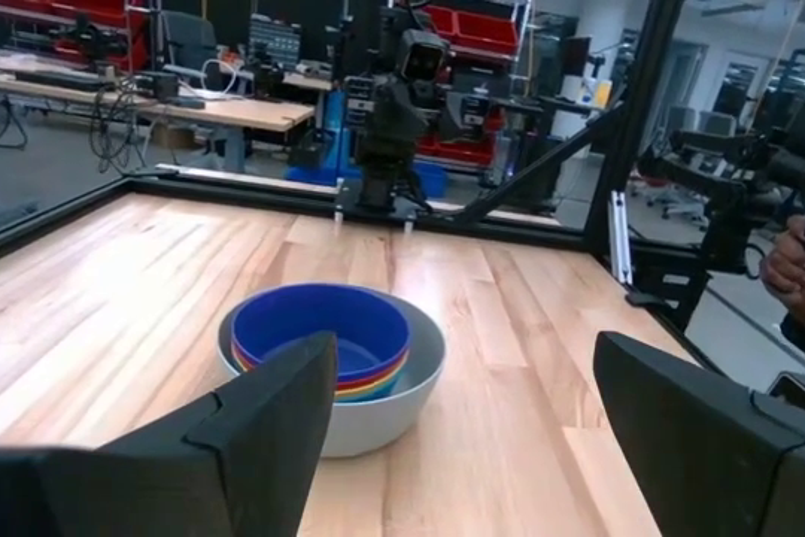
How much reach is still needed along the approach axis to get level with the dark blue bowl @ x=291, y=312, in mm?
250
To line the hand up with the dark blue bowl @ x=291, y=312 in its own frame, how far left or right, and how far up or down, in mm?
left by 117, then down by 104
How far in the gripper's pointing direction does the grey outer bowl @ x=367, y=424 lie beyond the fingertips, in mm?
152
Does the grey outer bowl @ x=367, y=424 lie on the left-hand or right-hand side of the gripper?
left
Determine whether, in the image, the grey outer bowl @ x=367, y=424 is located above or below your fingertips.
below
